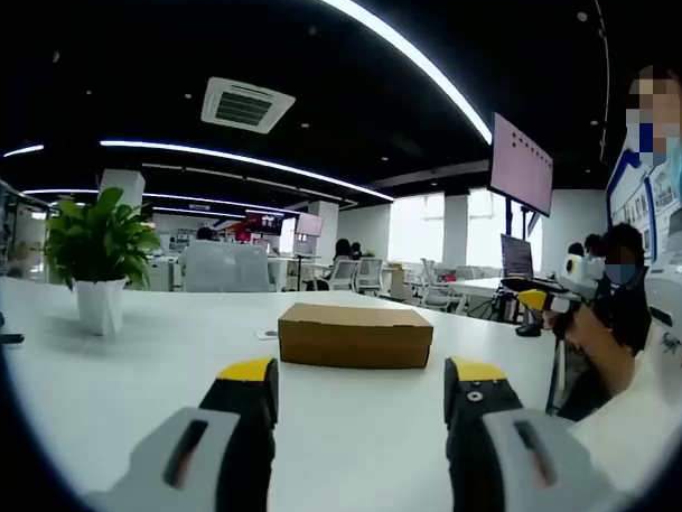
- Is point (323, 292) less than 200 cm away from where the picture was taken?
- Yep.
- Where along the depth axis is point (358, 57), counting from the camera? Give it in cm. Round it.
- 162 cm.
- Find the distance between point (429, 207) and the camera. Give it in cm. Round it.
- 542 cm.
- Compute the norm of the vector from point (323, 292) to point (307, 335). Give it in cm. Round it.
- 87 cm.
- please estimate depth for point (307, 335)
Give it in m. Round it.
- 0.42 m.
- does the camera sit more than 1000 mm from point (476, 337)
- Nope.
